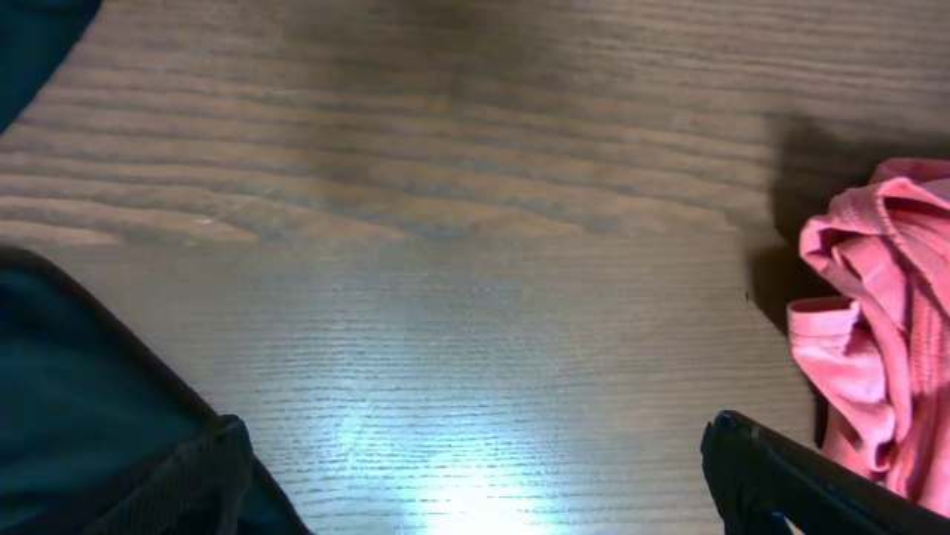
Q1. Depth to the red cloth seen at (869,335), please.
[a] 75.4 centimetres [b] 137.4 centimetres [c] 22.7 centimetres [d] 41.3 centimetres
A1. c

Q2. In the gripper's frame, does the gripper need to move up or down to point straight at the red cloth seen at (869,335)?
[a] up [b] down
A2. b

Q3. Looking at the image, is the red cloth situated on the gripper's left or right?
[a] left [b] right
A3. b

